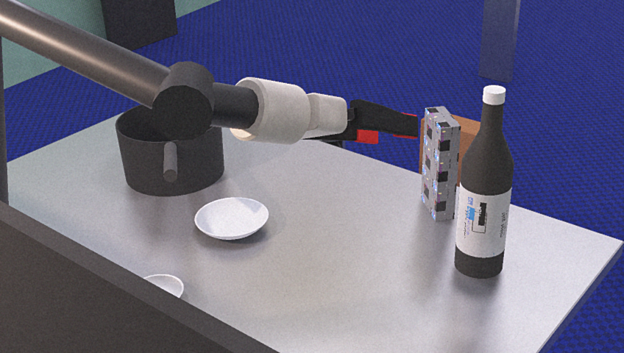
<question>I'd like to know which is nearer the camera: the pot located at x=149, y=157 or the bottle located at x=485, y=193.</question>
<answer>bottle</answer>
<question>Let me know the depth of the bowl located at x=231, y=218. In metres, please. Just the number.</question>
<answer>1.37</answer>
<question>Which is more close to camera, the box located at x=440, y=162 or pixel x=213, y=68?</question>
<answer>box located at x=440, y=162</answer>
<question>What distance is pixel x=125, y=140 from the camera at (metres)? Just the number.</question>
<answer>1.42</answer>
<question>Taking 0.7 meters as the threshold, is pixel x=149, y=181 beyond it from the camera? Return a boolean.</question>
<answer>True</answer>
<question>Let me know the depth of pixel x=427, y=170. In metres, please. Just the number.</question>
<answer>1.36</answer>
